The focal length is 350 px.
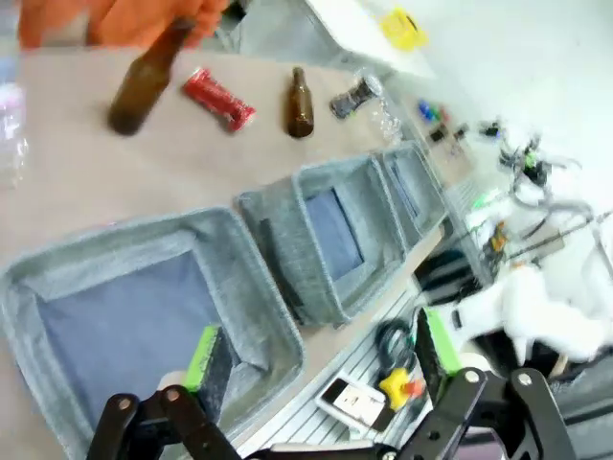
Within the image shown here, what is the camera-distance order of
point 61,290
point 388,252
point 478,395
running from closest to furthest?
point 478,395 < point 61,290 < point 388,252

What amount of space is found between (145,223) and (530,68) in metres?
3.512

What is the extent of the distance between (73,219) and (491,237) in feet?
7.642

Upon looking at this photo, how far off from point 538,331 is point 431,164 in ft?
4.575

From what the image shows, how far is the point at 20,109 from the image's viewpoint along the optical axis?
0.303m

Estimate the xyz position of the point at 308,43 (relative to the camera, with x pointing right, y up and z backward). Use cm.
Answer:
(1.0, 113.5, -184.0)

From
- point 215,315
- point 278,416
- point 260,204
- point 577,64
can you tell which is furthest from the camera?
point 577,64

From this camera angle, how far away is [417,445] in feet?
0.226

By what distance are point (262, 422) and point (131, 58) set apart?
570 millimetres

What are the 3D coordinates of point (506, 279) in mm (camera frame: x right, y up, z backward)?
(569, -125, -875)

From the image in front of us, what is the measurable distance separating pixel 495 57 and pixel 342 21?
2.310m

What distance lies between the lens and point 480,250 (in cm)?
192.8

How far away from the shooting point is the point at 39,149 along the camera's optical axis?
314 mm

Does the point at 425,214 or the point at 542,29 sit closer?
the point at 425,214

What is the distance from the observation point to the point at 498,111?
286.5 centimetres

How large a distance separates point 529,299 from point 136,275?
2.819ft

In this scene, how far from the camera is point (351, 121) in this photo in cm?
89.4

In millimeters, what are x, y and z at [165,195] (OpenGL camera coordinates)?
(-186, 52, -427)

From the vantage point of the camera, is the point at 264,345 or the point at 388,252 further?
the point at 388,252

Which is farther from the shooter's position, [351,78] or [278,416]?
[351,78]

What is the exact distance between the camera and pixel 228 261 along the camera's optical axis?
1.414 feet

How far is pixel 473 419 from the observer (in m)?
0.088

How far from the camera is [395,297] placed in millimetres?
1005
